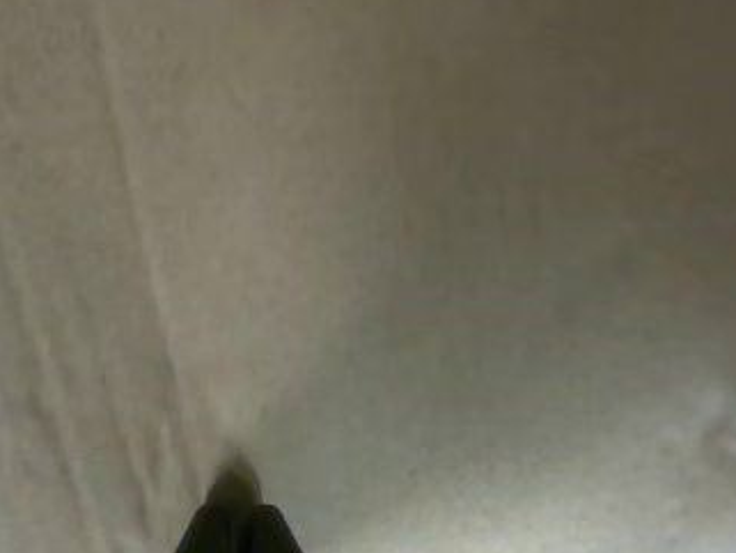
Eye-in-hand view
**Question:** What's the camera's distance to point (450, 74) (cm)? Round it. Just the number.
**Answer:** 19

**Question:** Checking: how far is point (232, 331) from my camera right now (cm)? Round it. Just the number.
**Answer:** 19

**Question:** Point (636, 464) and point (473, 118): which is further from the camera?
**Answer:** point (636, 464)

**Question:** Give me the direct distance from point (636, 464) to point (471, 331). (in cm) Round it. Just the number.
**Answer:** 7

**Question:** What distance separates point (471, 331) from the camera (cm)? Round it. Just the number.
**Answer:** 21

**Question:** Q: distance between point (535, 118) and point (232, 331) (cm)? Round it. Just the number.
**Answer:** 9

**Question:** Say the depth of point (475, 370). (in cm) Round it. Just the number.
**Answer:** 21

**Question:** Q: distance between point (475, 370) and point (473, 118) (cm)? Round it. Just the number.
**Answer:** 7

